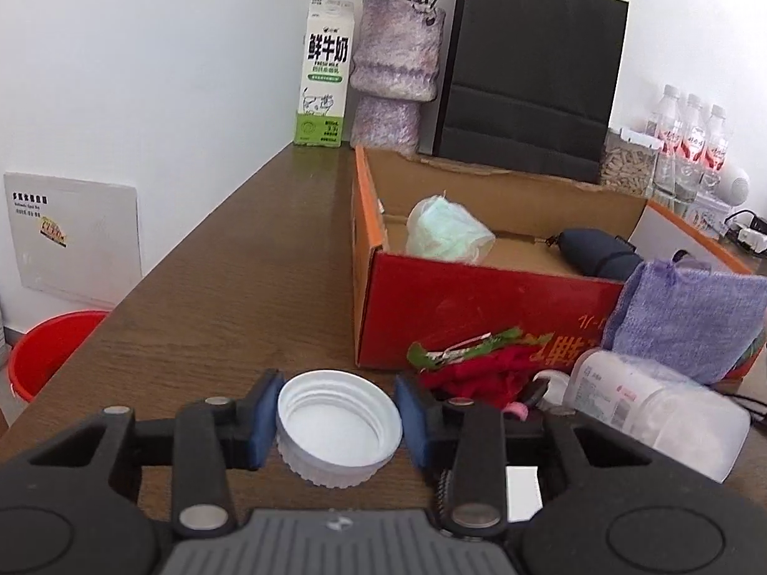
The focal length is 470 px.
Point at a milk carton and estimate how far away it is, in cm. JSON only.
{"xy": [322, 79], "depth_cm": 66.3}
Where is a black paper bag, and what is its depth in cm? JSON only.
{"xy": [532, 79], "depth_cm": 60.6}
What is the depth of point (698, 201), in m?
0.603
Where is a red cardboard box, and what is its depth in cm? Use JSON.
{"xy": [469, 310], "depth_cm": 23.0}
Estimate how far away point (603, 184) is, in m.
0.653
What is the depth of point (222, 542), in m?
0.053
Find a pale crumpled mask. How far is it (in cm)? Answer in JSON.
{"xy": [444, 231], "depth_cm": 31.8}
